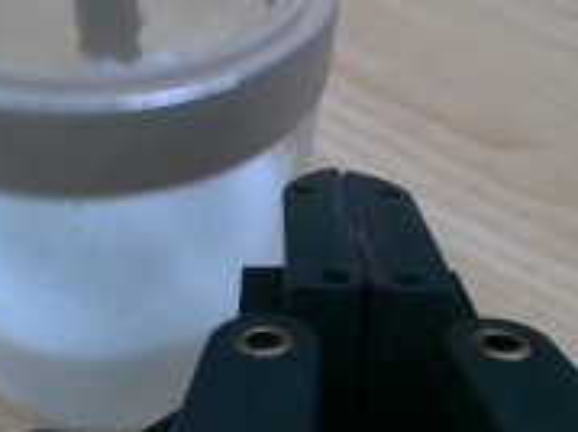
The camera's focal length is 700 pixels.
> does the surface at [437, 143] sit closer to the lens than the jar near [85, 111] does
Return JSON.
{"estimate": false}
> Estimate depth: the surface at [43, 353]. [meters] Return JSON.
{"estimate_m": 0.129}
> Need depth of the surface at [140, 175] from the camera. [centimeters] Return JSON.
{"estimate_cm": 9.3}
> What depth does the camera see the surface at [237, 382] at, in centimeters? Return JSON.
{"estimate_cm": 6.8}
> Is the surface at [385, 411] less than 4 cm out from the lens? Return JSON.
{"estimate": false}
